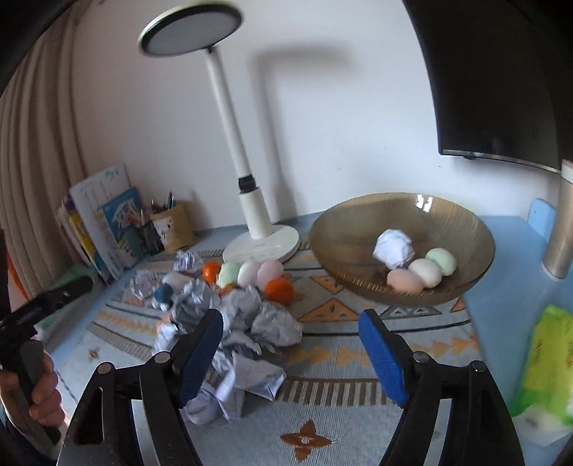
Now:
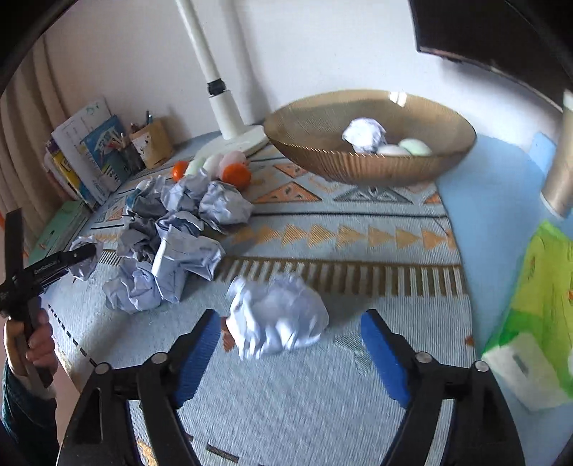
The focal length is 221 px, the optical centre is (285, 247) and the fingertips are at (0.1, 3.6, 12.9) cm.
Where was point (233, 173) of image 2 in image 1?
[277, 289]
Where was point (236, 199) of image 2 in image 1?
[288, 320]
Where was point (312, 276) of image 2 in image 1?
[369, 394]
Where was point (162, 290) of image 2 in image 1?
[226, 411]
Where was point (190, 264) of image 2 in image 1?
[254, 387]
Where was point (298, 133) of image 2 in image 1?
[334, 247]
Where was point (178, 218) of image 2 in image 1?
[238, 343]
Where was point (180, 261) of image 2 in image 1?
[247, 388]
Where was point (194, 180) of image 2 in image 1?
[245, 300]
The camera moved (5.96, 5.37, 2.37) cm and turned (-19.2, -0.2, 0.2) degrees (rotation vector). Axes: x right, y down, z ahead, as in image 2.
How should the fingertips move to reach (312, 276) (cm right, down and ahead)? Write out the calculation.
In image 1: (369, 394)
Lens distortion: too large to triangulate
Estimated depth ≈ 18.1 cm
Right of the camera = (x − centre x) × depth ÷ focal length = (312 − 285) × 18.1 ÷ 221 = 2.2 cm
Down from the camera = (y − centre y) × depth ÷ focal length = (276 − 247) × 18.1 ÷ 221 = 2.4 cm
From the fingertips = (right, down, depth) − fingertips = (2.2, 2.4, 18.1) − (0.1, 3.6, 12.9) = (2.1, -1.2, 5.2) cm
Between the fingers? no
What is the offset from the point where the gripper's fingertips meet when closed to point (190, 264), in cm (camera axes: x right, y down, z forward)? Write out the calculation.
In image 1: (254, 387)
Lens distortion: large, but it has little effect on this depth
With the camera's turn undone = (254, 387) rotated by (19.2, 0.2, -0.2) degrees = (259, 299)
Shift in x = 259 − 190 = 69 px
Pixels from centre = 259 − 285 = -26 px
Depth = (focal length × move right − pixels from centre × move ahead) ÷ shift = (221 × 5.96 − (-26) × 2.37) ÷ 69 = (1317.16 − (-61.62)) ÷ 69 = 1378.78 ÷ 69 = 20.0 cm
Right of the camera ≈ -9.2 cm
Down from the camera ≈ 1.6 cm
From the fingertips = (right, down, depth) − fingertips = (-9.2, 1.6, 20.0) − (0.1, 3.6, 12.9) = (-9.3, -2.0, 7.1) cm
Between the fingers? no
